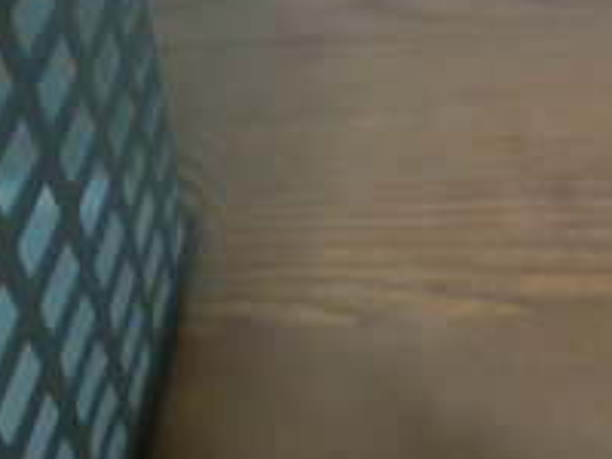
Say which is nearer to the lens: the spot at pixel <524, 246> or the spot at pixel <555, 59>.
the spot at pixel <524, 246>
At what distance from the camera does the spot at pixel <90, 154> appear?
roughly 296 mm
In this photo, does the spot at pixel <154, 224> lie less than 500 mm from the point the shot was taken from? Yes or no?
yes
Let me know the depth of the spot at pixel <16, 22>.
roughly 246 mm
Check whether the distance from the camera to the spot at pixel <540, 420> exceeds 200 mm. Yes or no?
yes
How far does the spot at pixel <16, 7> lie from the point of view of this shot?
roughly 248 mm
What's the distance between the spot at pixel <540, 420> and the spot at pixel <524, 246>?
roughly 89 mm
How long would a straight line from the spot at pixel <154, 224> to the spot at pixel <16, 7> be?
roughly 142 mm
